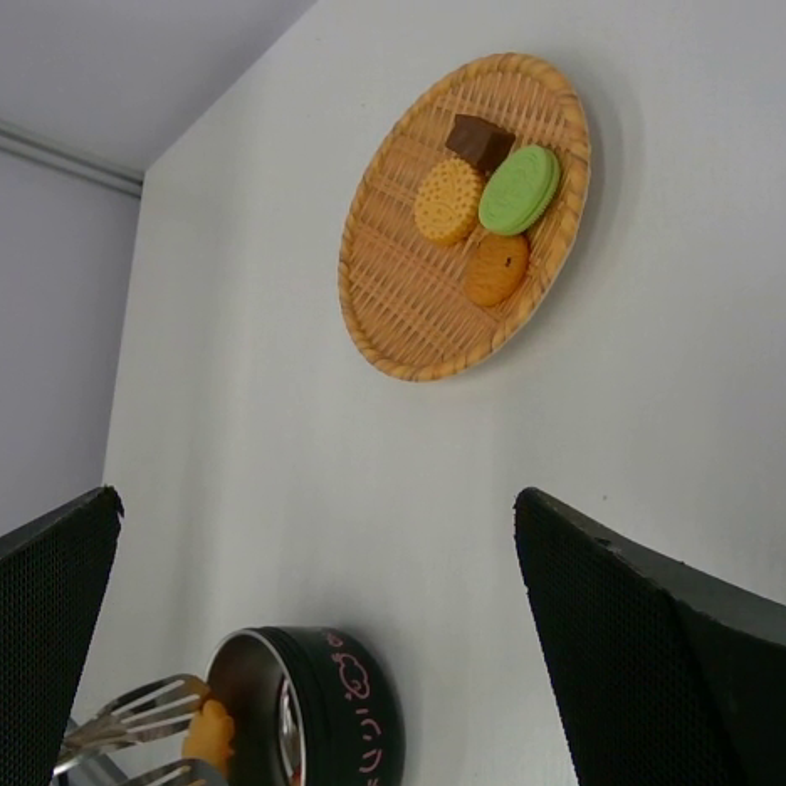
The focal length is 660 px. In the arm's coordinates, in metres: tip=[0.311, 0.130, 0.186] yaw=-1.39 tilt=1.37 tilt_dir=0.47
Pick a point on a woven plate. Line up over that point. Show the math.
Woven plate: pixel (403, 301)
Going straight down, the gripper lands at: (688, 558)
Error right in the picture ≈ -0.129 m
Error up in the picture ≈ 0.161 m
Picture right, in the arm's axes = (cos(yaw), sin(yaw)) = (cos(-1.39), sin(-1.39)) = (0.180, -0.984)
Picture up, in the arm's axes = (-sin(yaw), cos(yaw)) = (0.984, 0.180)
Move = error right × picture right + error up × picture up = -0.129 × (0.180, -0.984) + 0.161 × (0.984, 0.180) = (0.135, 0.156) m
Goal = tip + move = (0.311, 0.130) + (0.135, 0.156) = (0.446, 0.286) m
Length of the move = √(0.135² + 0.156²) = 0.206 m
Lined up already (within 0.02 m)? 0.206 ≥ 0.02, so no
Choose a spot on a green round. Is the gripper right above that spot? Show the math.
Green round: pixel (521, 187)
Going straight down, the gripper lands at: (688, 558)
Error right in the picture ≈ -0.031 m
Error up in the picture ≈ 0.174 m
Picture right, in the arm's axes = (cos(yaw), sin(yaw)) = (cos(-1.39), sin(-1.39)) = (0.180, -0.984)
Picture up, in the arm's axes = (-sin(yaw), cos(yaw)) = (0.984, 0.180)
Move = error right × picture right + error up × picture up = -0.031 × (0.180, -0.984) + 0.174 × (0.984, 0.180) = (0.166, 0.062) m
Goal = tip + move = (0.311, 0.130) + (0.166, 0.062) = (0.477, 0.192) m
Length of the move = √(0.166² + 0.062²) = 0.177 m
Lined up (within 0.02 m)? 0.177 ≥ 0.02, so no
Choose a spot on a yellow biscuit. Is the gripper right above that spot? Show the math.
Yellow biscuit: pixel (445, 197)
Going straight down, the gripper lands at: (688, 558)
Error right in the picture ≈ -0.083 m
Error up in the picture ≈ 0.202 m
Picture right, in the arm's axes = (cos(yaw), sin(yaw)) = (cos(-1.39), sin(-1.39)) = (0.180, -0.984)
Picture up, in the arm's axes = (-sin(yaw), cos(yaw)) = (0.984, 0.180)
Move = error right × picture right + error up × picture up = -0.083 × (0.180, -0.984) + 0.202 × (0.984, 0.180) = (0.184, 0.118) m
Goal = tip + move = (0.311, 0.130) + (0.184, 0.118) = (0.495, 0.248) m
Length of the move = √(0.184² + 0.118²) = 0.219 m
Lined up (within 0.02 m)? 0.219 ≥ 0.02, so no
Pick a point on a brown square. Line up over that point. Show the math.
Brown square: pixel (479, 140)
Going straight down, the gripper lands at: (688, 558)
Error right in the picture ≈ -0.053 m
Error up in the picture ≈ 0.217 m
Picture right, in the arm's axes = (cos(yaw), sin(yaw)) = (cos(-1.39), sin(-1.39)) = (0.180, -0.984)
Picture up, in the arm's axes = (-sin(yaw), cos(yaw)) = (0.984, 0.180)
Move = error right × picture right + error up × picture up = -0.053 × (0.180, -0.984) + 0.217 × (0.984, 0.180) = (0.204, 0.091) m
Goal = tip + move = (0.311, 0.130) + (0.204, 0.091) = (0.515, 0.221) m
Length of the move = √(0.204² + 0.091²) = 0.223 m
Lined up already (within 0.02 m)? 0.223 ≥ 0.02, so no
